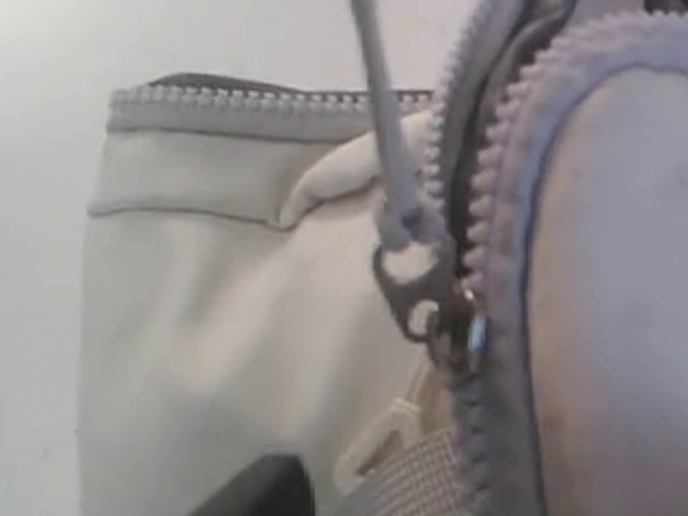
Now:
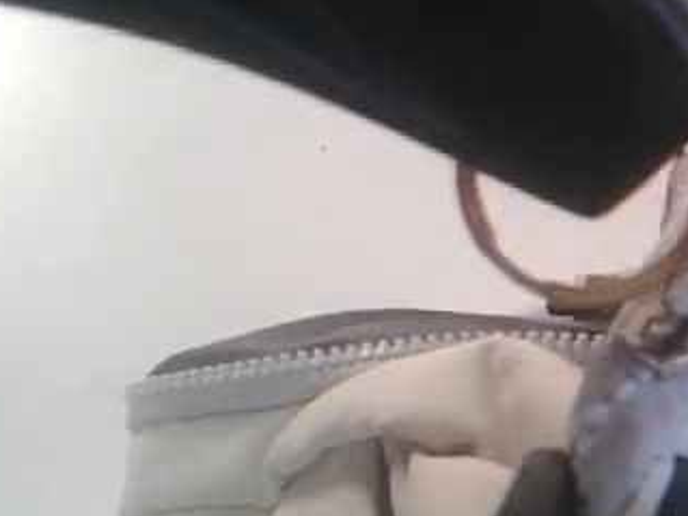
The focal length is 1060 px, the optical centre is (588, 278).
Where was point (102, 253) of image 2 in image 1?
out of view
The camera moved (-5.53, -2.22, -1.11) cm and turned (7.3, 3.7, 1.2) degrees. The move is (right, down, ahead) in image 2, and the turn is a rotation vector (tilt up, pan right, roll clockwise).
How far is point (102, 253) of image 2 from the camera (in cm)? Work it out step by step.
Same point in image 1: out of view, so can't triangulate
Depth by eye ≈ 35.8 cm
